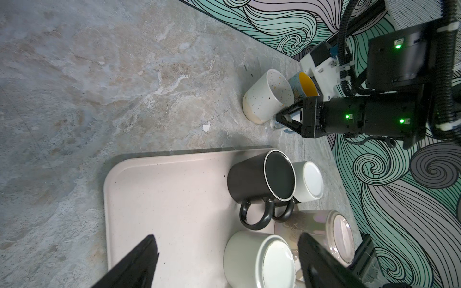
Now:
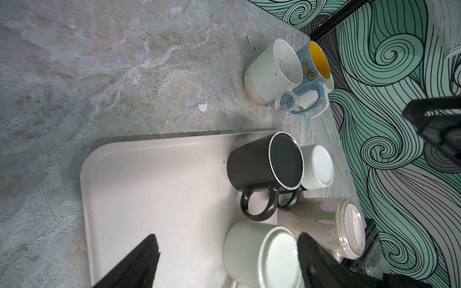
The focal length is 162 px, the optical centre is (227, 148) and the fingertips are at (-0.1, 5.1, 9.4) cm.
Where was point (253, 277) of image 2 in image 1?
[251, 281]
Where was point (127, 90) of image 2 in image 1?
[142, 114]
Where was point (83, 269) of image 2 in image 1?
[101, 270]
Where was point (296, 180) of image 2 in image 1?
[289, 193]
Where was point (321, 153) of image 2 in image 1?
[312, 169]
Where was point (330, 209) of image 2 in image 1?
[321, 220]
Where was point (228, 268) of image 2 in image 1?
[228, 276]
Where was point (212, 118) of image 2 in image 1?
[214, 137]
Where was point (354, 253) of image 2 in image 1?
[344, 261]
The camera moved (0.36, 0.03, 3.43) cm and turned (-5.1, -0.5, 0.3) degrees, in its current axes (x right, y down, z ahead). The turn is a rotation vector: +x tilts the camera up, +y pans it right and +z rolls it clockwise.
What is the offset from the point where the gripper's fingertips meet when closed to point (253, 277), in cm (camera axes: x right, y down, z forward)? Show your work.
Match in image 1: (251, 281)
Lens distortion: small
Corrected for the turn = (251, 281) rotated by (5.1, 0.5, -0.3) degrees = (251, 258)
Shift in y = 258 - 277 = -19 px
Pixels from centre = 258 - 148 = 110 px
Depth = (focal length · move down - pixels from centre · move ahead) / shift = (162 · 0.03 - 110 · 3.43) / (-19) = (4.86 - 377.3) / (-19) = -372.44 / (-19) = 19.6 cm
Right of the camera ≈ 3.2 cm
Down from the camera ≈ 14.6 cm
Offset = (right, down, depth) - fingertips = (3.2, 14.6, 19.6) - (-0.1, 5.1, 9.4) = (3.3, 9.5, 10.2) cm
Between the fingers? no
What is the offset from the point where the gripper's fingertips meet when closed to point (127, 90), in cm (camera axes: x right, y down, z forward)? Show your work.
Match in image 1: (142, 114)
Lens distortion: small
Corrected for the turn = (142, 114) rotated by (5.1, 0.5, -0.3) degrees = (142, 99)
Shift in x = 142 - 127 = 15 px
Pixels from centre = 142 - 227 = -85 px
Depth = (focal length · move right - pixels from centre · move ahead) / shift = (162 · 0.36 - (-85) · 3.43) / 15 = (58.32 - (-291.55)) / 15 = 349.87 / 15 = 23.3 cm
Right of the camera ≈ -14.4 cm
Down from the camera ≈ -7.8 cm
Offset = (right, down, depth) - fingertips = (-14.4, -7.8, 23.3) - (-0.1, 5.1, 9.4) = (-14.3, -12.9, 13.9) cm
Between the fingers? no
